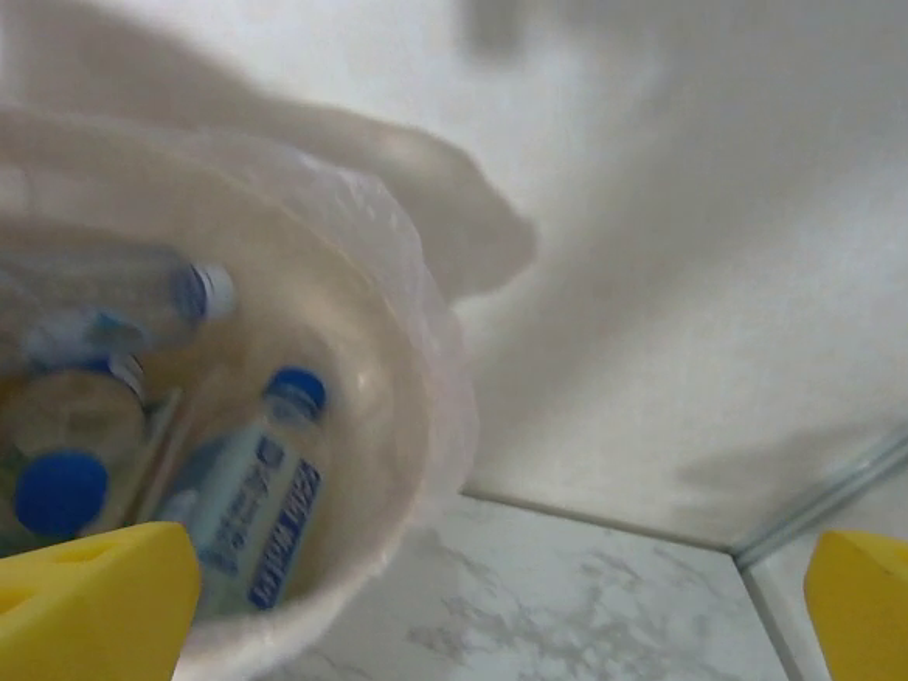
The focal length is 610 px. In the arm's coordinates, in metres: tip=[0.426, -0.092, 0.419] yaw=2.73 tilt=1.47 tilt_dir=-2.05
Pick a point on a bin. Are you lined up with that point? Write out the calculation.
Bin: at (407, 407)
Where the gripper would land, going straight down: below the picture
Gap right in the picture ≈ 0.019 m
Gap up in the picture ≈ 0.168 m
Picture right, in the arm's axes = (cos(yaw), sin(yaw)) = (cos(2.73), sin(2.73)) = (-0.916, 0.400)
Picture up, in the arm's axes = (-sin(yaw), cos(yaw)) = (-0.400, -0.916)
Move = gap right · picture right + gap up · picture up = 0.019 · (-0.916, 0.400) + 0.168 · (-0.400, -0.916) = (-0.085, -0.146) m
New position = tip + move = (0.426, -0.092) + (-0.085, -0.146) = (0.341, -0.238) m
Length of the move = √((-0.085)² + (-0.146)²) = 0.169 m
Lined up (within 0.02 m)? 0.169 ≥ 0.02, so no
